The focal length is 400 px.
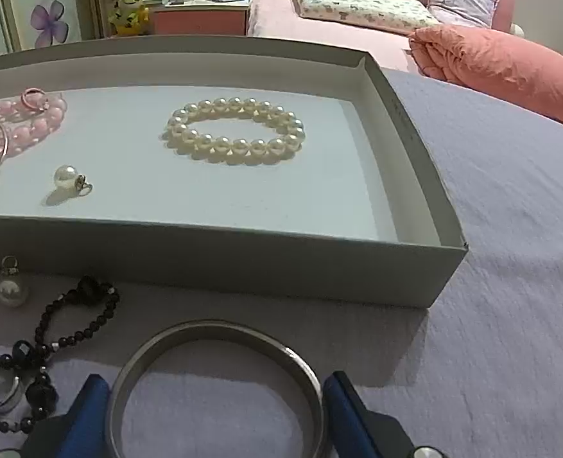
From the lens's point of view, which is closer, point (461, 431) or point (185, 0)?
point (461, 431)

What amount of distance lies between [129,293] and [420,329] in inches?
4.45

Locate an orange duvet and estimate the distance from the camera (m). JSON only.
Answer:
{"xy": [515, 72], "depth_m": 0.942}

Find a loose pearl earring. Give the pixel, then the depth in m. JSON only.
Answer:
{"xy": [11, 290], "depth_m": 0.124}

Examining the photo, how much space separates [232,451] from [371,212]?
0.416 ft

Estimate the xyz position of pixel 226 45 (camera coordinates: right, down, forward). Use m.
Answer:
(-0.036, -0.140, 0.275)

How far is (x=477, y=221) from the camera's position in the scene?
0.201m

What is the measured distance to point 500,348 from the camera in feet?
0.469

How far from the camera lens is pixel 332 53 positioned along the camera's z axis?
0.279 meters

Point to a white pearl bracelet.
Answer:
(234,133)

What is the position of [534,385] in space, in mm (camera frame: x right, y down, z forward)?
(109, 59, 131)

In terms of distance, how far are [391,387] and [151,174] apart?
0.149 meters

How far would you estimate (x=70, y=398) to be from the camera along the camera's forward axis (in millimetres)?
107

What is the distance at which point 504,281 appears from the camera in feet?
0.559

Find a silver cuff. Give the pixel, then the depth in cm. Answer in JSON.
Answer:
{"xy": [220, 332], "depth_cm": 13.0}

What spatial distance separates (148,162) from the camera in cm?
20.0

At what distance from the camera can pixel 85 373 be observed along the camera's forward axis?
11.4cm

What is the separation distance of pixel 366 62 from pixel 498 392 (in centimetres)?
23.5

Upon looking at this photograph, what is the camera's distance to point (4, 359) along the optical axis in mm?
106

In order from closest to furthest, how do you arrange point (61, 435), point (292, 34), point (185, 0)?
point (61, 435) → point (292, 34) → point (185, 0)

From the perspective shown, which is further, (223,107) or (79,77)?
(79,77)

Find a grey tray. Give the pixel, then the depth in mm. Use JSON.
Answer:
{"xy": [117, 259], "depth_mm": 131}
